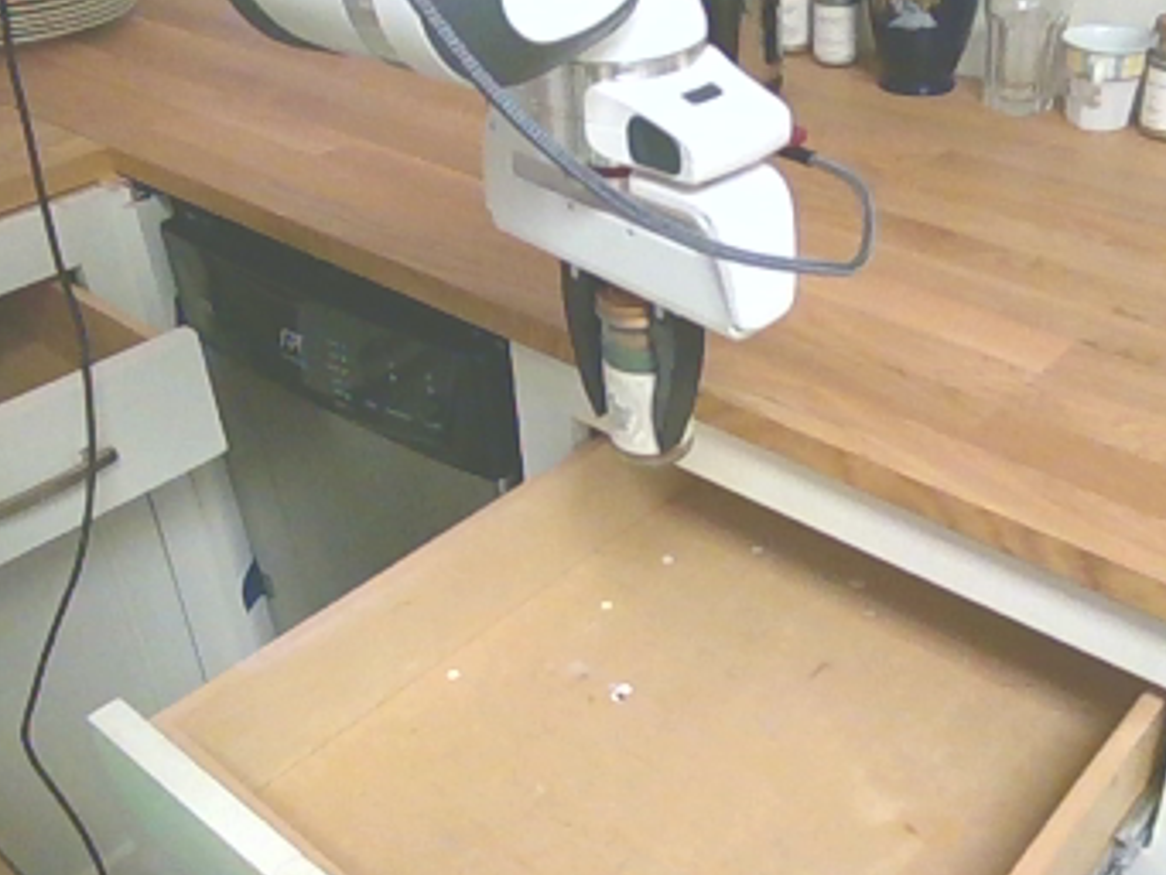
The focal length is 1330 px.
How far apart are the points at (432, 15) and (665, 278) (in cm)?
19.1
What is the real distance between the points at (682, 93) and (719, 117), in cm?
2.3
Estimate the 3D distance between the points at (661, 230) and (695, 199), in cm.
4.4
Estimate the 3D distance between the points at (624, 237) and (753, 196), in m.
0.09
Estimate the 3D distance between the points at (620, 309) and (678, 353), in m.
0.06
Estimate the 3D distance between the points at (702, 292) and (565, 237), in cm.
10.0
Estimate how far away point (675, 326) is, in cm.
67.2
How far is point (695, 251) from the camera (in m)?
0.63
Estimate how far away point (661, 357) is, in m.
0.69
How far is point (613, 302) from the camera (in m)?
0.72
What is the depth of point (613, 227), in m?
0.66
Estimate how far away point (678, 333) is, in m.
0.68
